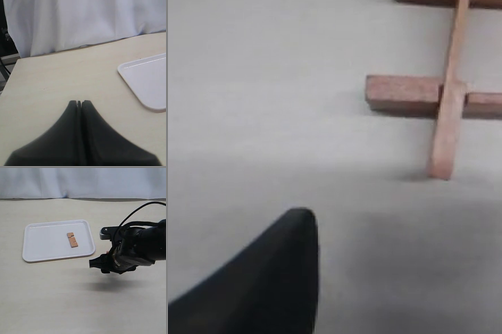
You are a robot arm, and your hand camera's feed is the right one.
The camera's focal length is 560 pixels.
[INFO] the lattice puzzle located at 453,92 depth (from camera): 5 in.
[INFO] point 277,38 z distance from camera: 6 in.
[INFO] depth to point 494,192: 6 in.
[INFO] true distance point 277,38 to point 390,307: 3 in.
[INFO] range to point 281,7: 6 in.
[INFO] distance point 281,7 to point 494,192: 3 in.
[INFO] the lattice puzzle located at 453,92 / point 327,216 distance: 2 in.
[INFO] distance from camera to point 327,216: 6 in.
